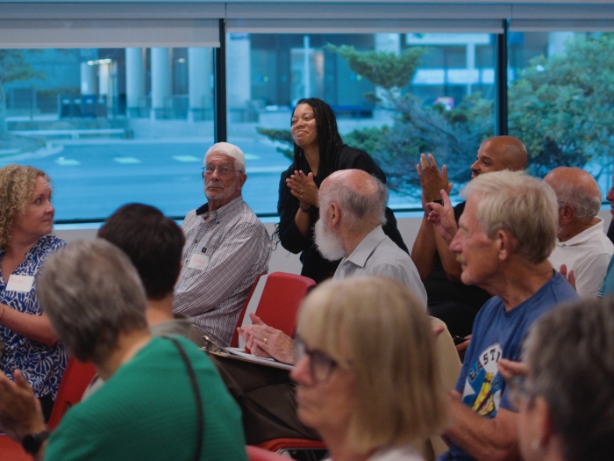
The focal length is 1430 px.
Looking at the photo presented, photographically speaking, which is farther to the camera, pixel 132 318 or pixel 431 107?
pixel 431 107

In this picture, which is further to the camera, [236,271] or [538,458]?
[236,271]

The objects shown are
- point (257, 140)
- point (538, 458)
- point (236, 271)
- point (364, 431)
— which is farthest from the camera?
point (257, 140)

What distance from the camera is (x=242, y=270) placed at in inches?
259

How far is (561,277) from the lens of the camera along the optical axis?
3.58 metres

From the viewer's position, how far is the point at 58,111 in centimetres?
1037

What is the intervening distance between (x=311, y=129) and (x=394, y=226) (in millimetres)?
766

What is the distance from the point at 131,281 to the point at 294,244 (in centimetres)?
458

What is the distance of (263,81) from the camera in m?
10.9

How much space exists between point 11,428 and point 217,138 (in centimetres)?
780

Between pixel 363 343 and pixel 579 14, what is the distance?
9121mm

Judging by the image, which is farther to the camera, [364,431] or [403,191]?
[403,191]

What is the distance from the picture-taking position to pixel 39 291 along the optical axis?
2736 millimetres

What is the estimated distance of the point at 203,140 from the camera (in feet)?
35.5

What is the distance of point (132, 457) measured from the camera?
2.42 m

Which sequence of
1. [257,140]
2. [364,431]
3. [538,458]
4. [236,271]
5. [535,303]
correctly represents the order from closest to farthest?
[538,458] < [364,431] < [535,303] < [236,271] < [257,140]

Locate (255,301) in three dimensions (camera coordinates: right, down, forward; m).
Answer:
(-0.37, 0.52, 10.46)

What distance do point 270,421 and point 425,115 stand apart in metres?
6.88

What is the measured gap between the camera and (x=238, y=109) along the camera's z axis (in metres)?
10.8

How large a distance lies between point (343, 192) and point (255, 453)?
242cm

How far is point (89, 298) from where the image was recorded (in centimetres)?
262

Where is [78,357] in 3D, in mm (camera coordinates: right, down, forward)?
(-434, 242, 2723)

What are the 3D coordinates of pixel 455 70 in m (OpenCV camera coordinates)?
(1.17, -1.25, 11.23)
